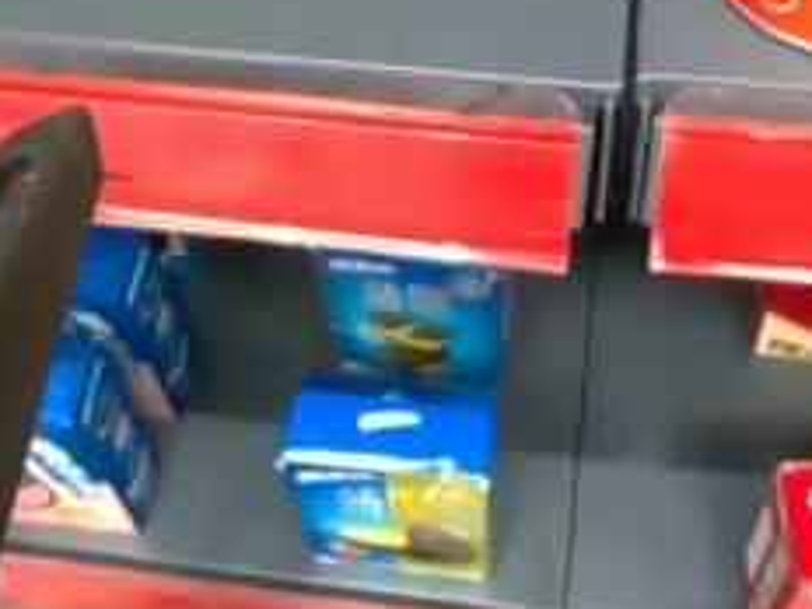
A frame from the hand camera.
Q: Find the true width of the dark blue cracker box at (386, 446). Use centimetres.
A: 9.3
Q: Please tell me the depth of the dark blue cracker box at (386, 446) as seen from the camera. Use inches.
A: 19.0
